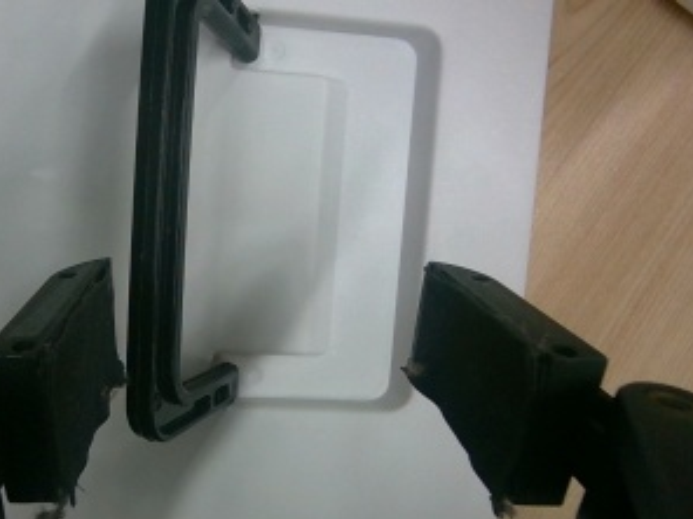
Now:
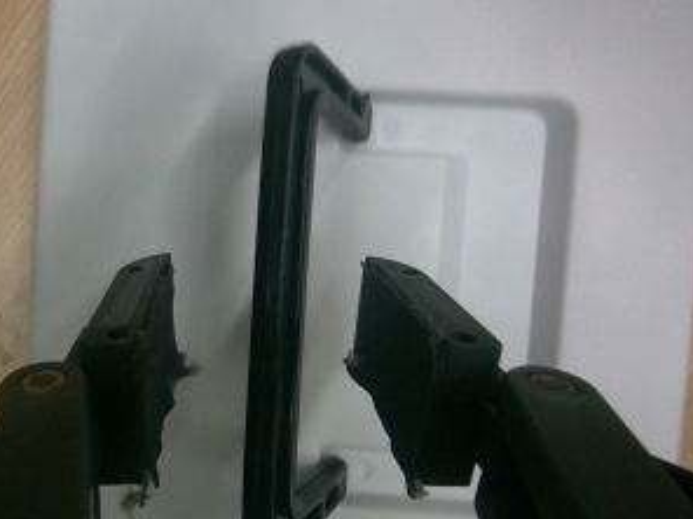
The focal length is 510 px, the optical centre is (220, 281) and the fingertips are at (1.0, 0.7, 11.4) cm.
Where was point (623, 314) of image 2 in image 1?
[478, 225]
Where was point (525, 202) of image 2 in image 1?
[397, 124]
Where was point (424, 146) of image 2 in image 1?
[309, 68]
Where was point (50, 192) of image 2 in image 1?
out of view
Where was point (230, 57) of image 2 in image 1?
out of view
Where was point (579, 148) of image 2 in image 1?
[443, 76]
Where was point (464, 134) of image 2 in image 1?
[345, 58]
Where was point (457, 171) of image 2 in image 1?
[338, 94]
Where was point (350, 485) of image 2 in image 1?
[240, 387]
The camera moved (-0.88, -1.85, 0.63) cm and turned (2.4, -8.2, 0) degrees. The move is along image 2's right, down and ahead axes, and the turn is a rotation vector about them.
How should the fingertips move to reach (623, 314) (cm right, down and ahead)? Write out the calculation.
Match in image 1: (478, 225)
Lens distortion: small
Corrected for the turn = (478, 225) rotated by (-2.4, 8.2, 0) degrees = (576, 243)
Shift in y = 243 - 314 = -71 px
Pixels from centre = 243 - 281 = -38 px
Depth = (focal length * move down - pixels from centre * move ahead) / shift = (510 * (-1.85) - (-38) * 0.63) / (-71) = (-943.5 - (-23.94)) / (-71) = -919.56 / (-71) = 13.0 cm
Right of the camera = (x - centre x) * depth / focal length = (623 - 220) * 13.0 / 510 = 10.3 cm
Down from the camera = (y - centre y) * depth / focal length = (314 - 281) * 13.0 / 510 = 0.8 cm
Offset = (right, down, depth) - fingertips = (10.3, 0.8, 13.0) - (1.0, 0.7, 11.4) = (9.3, 0.1, 1.6) cm
Between the fingers? no
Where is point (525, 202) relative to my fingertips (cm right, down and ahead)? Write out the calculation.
Match in image 1: (397, 124)
Lens distortion: small
Corrected for the turn = (397, 124) rotated by (-2.4, 8.2, 0) degrees = (481, 138)
Shift in y = 138 - 202 = -64 px
Pixels from centre = 138 - 281 = -143 px
Depth = (focal length * move down - pixels from centre * move ahead) / shift = (510 * (-1.85) - (-143) * 0.63) / (-64) = (-943.5 - (-90.09)) / (-64) = -853.41 / (-64) = 13.3 cm
Right of the camera = (x - centre x) * depth / focal length = (525 - 220) * 13.3 / 510 = 8.0 cm
Down from the camera = (y - centre y) * depth / focal length = (202 - 281) * 13.3 / 510 = -2.1 cm
Offset = (right, down, depth) - fingertips = (8.0, -2.1, 13.3) - (1.0, 0.7, 11.4) = (7.0, -2.8, 1.9) cm
Between the fingers? no
